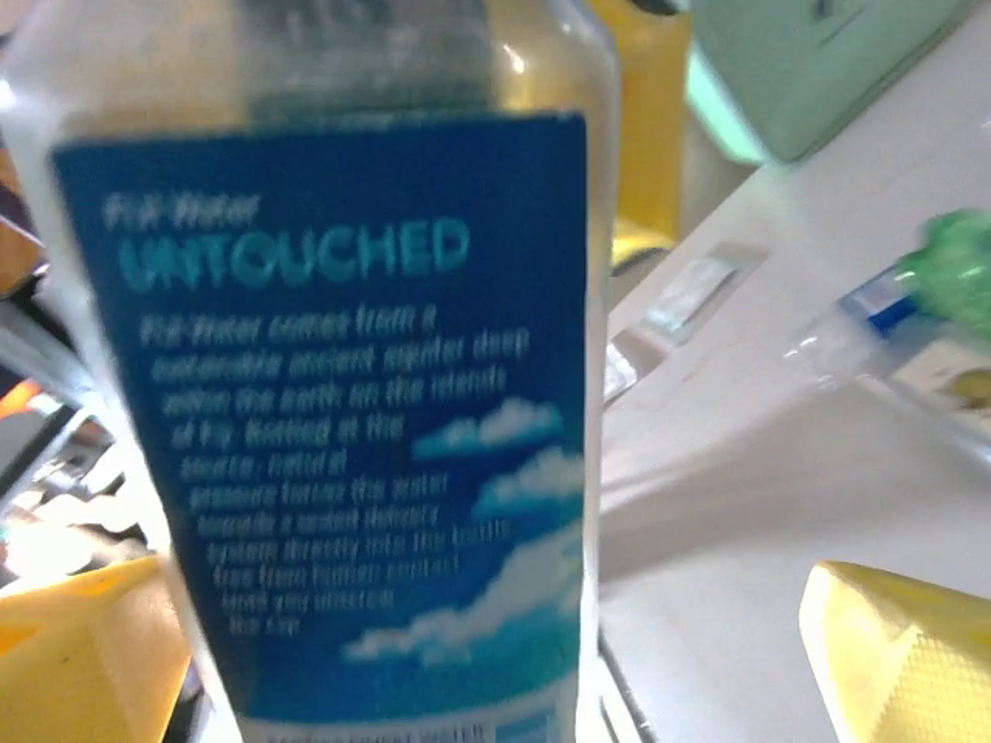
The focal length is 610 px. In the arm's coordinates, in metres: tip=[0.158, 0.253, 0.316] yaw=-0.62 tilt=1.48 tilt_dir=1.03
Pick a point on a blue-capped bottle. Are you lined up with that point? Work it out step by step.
Blue-capped bottle: at (352, 432)
Where the gripper would land, going straight down: below the image
Gap right in the image ≈ 0.021 m
Gap up in the image ≈ -0.019 m (as if seen from straight overhead; perspective puts the point's pixel above the landing spot)
Image right, in the arm's axes = (cos(yaw), sin(yaw)) = (cos(-0.62), sin(-0.62)) = (0.814, -0.581)
Image up, in the arm's axes = (-sin(yaw), cos(yaw)) = (0.581, 0.814)
Move = gap right × image right + gap up × image up = 0.021 × (0.814, -0.581) + (-0.019) × (0.581, 0.814) = (0.006, -0.028) m
New position = tip + move = (0.158, 0.253) + (0.006, -0.028) = (0.164, 0.225) m
Length of the move = √(0.006² + (-0.028)²) = 0.029 m
Lined up (within 0.02 m)? 0.029 ≥ 0.02, so no
